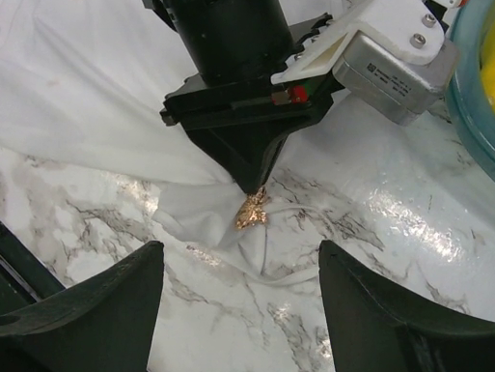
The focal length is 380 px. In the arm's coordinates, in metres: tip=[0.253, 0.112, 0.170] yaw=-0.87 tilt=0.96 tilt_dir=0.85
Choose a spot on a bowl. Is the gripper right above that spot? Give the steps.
Bowl: at (489, 135)
Going straight down, the gripper lands at: (287, 238)
Offset right in the picture ~ 0.119 m
Offset up in the picture ~ 0.056 m
Picture right, in the arm's axes = (cos(yaw), sin(yaw)) = (cos(-0.87), sin(-0.87)) = (0.645, -0.764)
Picture up, in the arm's axes = (-sin(yaw), cos(yaw)) = (0.764, 0.645)
Move = offset right * picture right + offset up * picture up = 0.119 * (0.645, -0.764) + 0.056 * (0.764, 0.645) = (0.120, -0.055) m
Target = tip + move = (0.253, 0.112) + (0.120, -0.055) = (0.373, 0.057) m
Distance to move = sqrt(0.120**2 + (-0.055)**2) = 0.132 m
Lined up (within 0.02 m)? 0.132 >= 0.02, so no
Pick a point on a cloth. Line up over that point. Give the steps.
Cloth: at (73, 67)
Going straight down, the gripper lands at: (287, 238)
Offset right in the picture ~ -0.194 m
Offset up in the picture ~ 0.157 m
Picture right, in the arm's axes = (cos(yaw), sin(yaw)) = (cos(-0.87), sin(-0.87)) = (0.645, -0.764)
Picture up, in the arm's axes = (-sin(yaw), cos(yaw)) = (0.764, 0.645)
Move = offset right * picture right + offset up * picture up = -0.194 * (0.645, -0.764) + 0.157 * (0.764, 0.645) = (-0.005, 0.249) m
Target = tip + move = (0.253, 0.112) + (-0.005, 0.249) = (0.248, 0.361) m
Distance to move = sqrt((-0.005)**2 + 0.249**2) = 0.249 m
Lined up before moving (within 0.02 m)? 0.249 >= 0.02, so no
